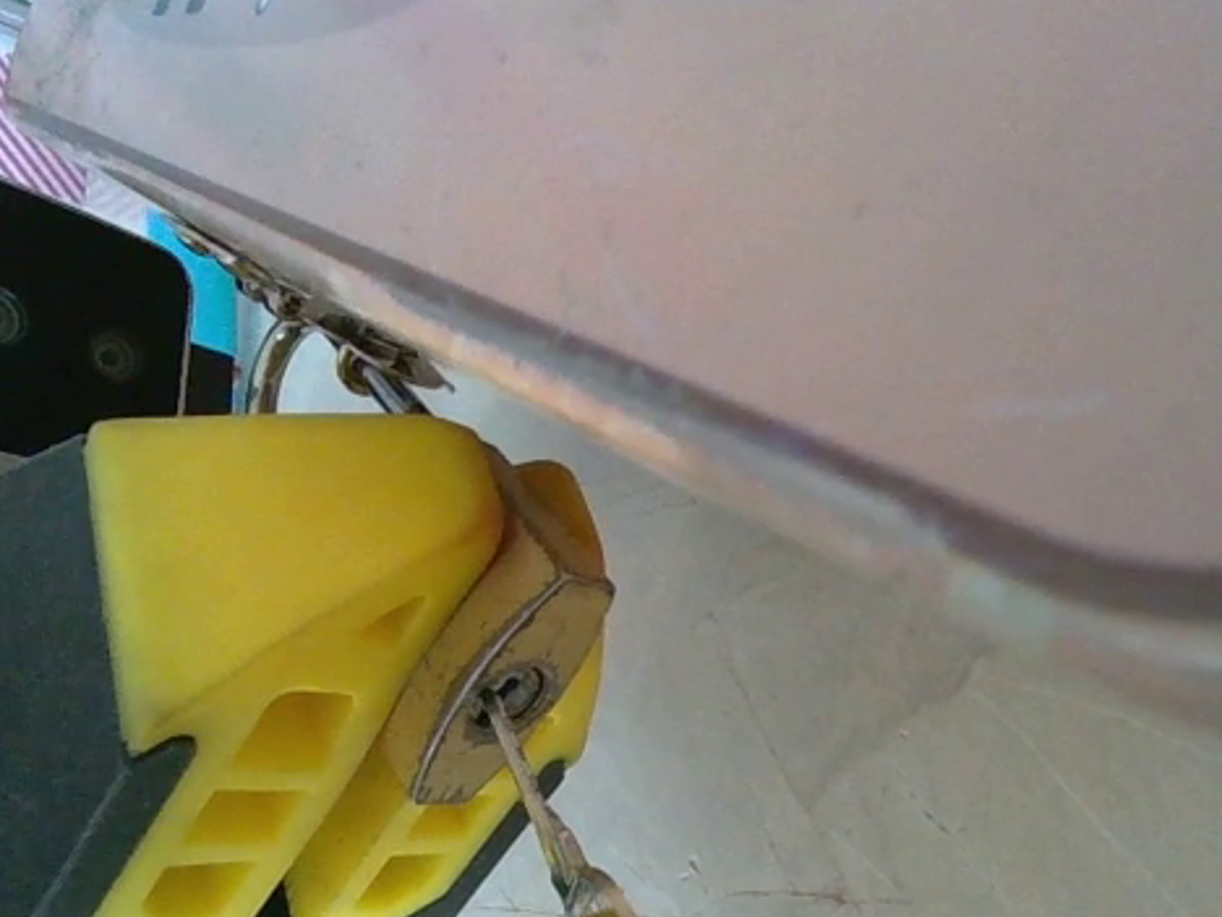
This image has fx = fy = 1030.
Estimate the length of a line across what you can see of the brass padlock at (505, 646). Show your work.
True span ≈ 3.7 cm
Endpoints: (444, 803), (571, 479)
Apparent span = √((571 - 444)² + (803 - 479)²) = 348 px
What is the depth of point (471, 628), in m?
0.097
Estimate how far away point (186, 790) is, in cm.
9.3
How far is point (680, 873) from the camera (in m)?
0.201
